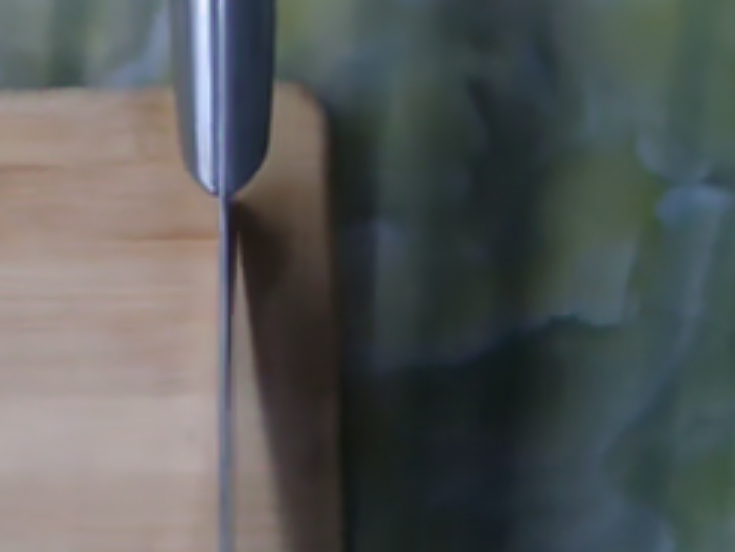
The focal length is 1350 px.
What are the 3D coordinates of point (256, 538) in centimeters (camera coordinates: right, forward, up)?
(-2.9, 34.7, -6.8)

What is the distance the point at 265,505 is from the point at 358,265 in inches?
2.65

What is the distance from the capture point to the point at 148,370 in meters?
0.342

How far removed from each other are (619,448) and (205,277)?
0.387ft

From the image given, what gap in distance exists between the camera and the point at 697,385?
1.186ft

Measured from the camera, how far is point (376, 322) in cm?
35.9

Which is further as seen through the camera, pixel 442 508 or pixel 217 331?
pixel 442 508

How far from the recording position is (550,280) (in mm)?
359

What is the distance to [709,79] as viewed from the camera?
1.165 ft

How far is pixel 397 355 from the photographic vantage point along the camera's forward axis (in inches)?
14.17

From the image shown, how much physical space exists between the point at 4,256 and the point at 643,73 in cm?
16.9

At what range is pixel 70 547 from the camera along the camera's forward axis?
346 mm

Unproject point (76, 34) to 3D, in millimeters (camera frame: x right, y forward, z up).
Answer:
(-76, 352, 63)

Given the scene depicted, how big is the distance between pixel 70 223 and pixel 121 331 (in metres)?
0.030

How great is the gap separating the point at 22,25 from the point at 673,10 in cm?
16.7

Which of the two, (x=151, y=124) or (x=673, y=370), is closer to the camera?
(x=151, y=124)

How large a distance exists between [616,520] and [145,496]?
12.4 centimetres

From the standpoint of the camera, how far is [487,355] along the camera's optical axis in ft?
1.182

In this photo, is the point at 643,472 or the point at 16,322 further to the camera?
the point at 643,472

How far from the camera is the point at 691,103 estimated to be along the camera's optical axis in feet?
1.166

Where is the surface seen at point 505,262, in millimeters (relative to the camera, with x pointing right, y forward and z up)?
(36, 358, 3)
